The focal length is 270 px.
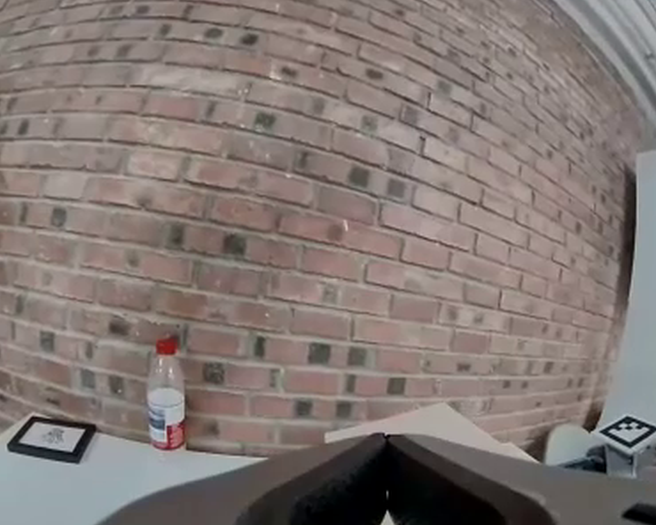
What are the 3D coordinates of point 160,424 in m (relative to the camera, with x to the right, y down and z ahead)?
(-0.297, 0.259, 0.379)

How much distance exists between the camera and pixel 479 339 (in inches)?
22.22

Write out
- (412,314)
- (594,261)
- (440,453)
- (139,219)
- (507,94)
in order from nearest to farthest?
(440,453), (139,219), (412,314), (507,94), (594,261)

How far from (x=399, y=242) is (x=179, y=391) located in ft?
1.62

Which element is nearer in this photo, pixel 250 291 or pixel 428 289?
pixel 250 291

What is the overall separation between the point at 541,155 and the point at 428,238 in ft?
1.62

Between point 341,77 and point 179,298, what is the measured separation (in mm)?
532

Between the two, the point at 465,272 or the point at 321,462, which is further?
the point at 465,272

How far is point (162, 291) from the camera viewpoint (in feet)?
1.49

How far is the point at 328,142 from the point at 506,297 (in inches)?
21.85

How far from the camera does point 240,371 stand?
0.47 metres

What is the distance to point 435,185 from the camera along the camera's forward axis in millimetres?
552

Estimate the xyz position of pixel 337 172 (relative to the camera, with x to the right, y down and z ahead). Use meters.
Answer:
(0.016, -0.173, 0.516)

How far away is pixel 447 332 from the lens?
1.802ft

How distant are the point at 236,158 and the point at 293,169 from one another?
104 mm

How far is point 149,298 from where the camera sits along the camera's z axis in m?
0.45

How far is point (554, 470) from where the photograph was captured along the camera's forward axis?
0.05 m

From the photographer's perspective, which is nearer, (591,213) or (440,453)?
(440,453)

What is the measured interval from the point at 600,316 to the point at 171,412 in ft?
4.30

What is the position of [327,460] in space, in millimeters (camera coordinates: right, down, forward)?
(-3, 65, 75)

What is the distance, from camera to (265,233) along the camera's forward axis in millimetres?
492

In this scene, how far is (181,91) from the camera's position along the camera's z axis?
18.46 inches

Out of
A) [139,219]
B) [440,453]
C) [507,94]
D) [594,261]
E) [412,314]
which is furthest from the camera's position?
[594,261]
